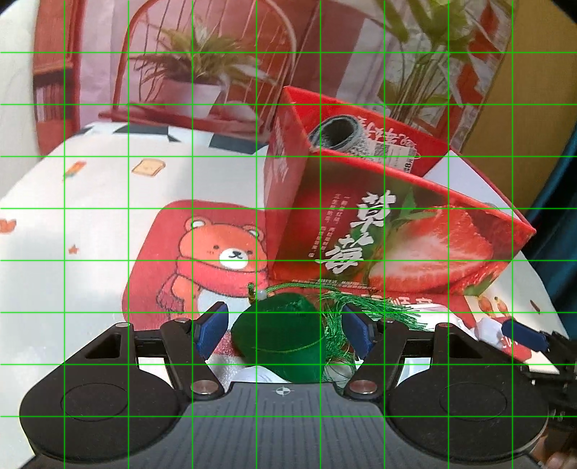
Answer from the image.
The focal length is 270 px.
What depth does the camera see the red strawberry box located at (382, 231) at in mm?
About 204mm
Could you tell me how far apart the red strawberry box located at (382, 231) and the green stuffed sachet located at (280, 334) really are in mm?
About 118mm
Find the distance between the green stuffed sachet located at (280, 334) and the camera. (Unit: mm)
About 140mm
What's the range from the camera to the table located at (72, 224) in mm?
About 218mm
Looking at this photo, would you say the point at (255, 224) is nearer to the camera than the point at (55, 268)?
No
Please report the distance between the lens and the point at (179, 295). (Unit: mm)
About 203mm
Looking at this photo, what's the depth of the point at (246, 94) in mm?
About 528mm
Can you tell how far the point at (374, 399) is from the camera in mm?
About 54mm
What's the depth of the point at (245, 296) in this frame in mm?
About 220mm
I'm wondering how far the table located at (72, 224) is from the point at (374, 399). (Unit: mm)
About 298mm
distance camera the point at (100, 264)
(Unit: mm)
About 197mm
